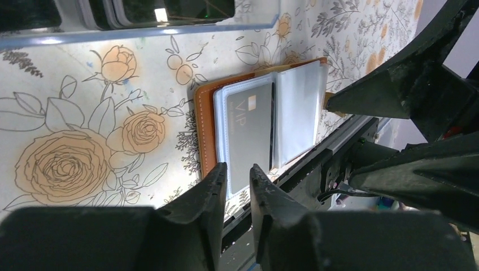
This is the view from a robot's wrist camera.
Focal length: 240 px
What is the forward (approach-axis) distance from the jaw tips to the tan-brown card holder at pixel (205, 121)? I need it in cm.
The tan-brown card holder at pixel (205, 121) is 3 cm ahead.
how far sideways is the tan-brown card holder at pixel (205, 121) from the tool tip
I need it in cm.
2 cm left.
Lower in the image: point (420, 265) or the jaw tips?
In the image, point (420, 265) appears lower than the jaw tips.
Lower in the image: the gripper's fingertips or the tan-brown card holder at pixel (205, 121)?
In the image, the gripper's fingertips appear lower than the tan-brown card holder at pixel (205, 121).
